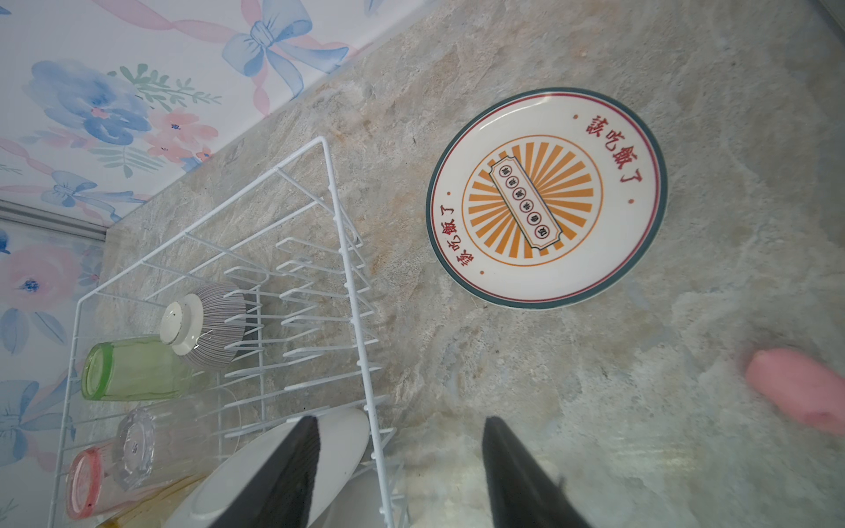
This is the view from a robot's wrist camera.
Left or right of the gripper: the upturned striped bowl seen at x=206, y=320?
=> left
What's the depth of the green tumbler seen at x=137, y=368 in this frame, in centimeters? Digits only.
=> 36.1
Would the gripper have to move left or right to meet the green tumbler seen at x=137, y=368?
=> left
How far ahead of your fingertips is the upturned striped bowl seen at x=206, y=320, counting only the way the gripper faces, in centimeters? Digits only.
=> 22.7
